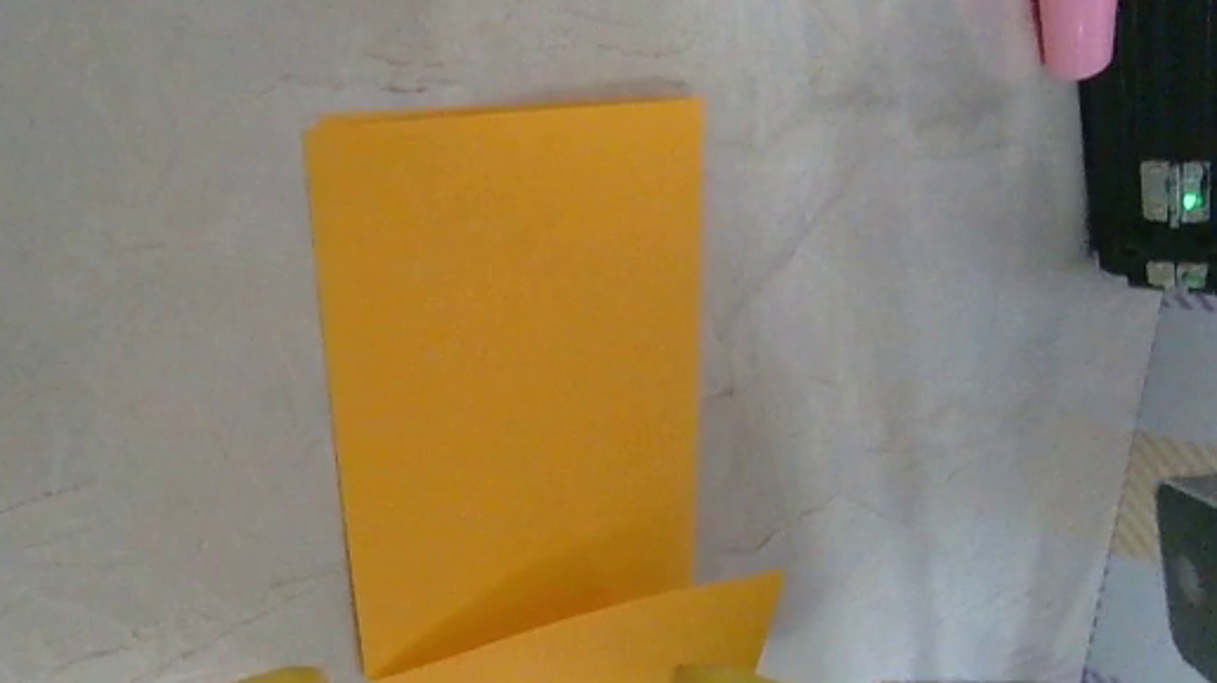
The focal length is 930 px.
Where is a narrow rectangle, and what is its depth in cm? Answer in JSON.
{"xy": [516, 339], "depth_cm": 18.3}
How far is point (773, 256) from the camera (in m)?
0.24
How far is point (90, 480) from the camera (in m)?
0.13
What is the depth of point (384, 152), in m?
0.15
